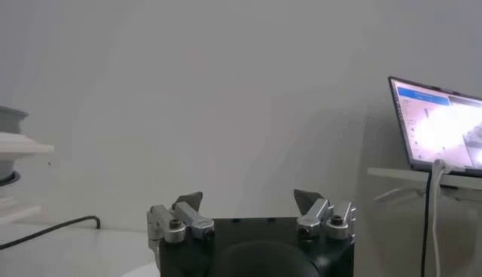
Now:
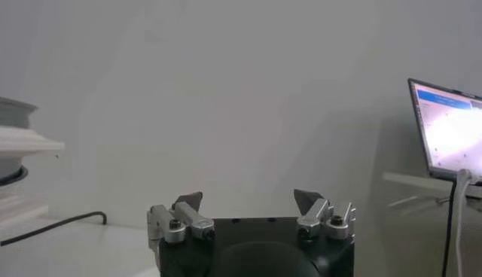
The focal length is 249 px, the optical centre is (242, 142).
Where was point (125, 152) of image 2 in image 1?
[116, 156]
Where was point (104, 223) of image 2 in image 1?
[97, 228]
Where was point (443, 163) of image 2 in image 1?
[424, 156]
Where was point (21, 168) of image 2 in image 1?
[13, 173]
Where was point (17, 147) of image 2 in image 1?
[9, 149]
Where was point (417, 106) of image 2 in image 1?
[397, 102]
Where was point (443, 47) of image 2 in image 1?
[420, 45]
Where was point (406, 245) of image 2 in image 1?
[393, 237]
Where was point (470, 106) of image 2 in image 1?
[448, 101]
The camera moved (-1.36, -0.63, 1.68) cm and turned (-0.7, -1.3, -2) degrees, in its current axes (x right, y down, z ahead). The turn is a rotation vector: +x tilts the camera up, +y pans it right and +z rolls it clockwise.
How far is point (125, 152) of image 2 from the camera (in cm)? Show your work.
Match in image 1: (116, 156)
Lens distortion: small
Without the rotation = (116, 156) rotated by (0.7, 1.3, 2) degrees = (123, 149)
Shift in y = 149 − 152 = -3 px, too small to triangulate
Depth by eye ≈ 56.2 cm
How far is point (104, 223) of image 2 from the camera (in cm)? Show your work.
Match in image 1: (97, 228)
Lens distortion: small
Without the rotation = (97, 228) rotated by (0.7, 1.3, 2) degrees = (102, 219)
Shift in y = 219 − 223 = -4 px, too small to triangulate
Depth by eye ≈ 54.7 cm
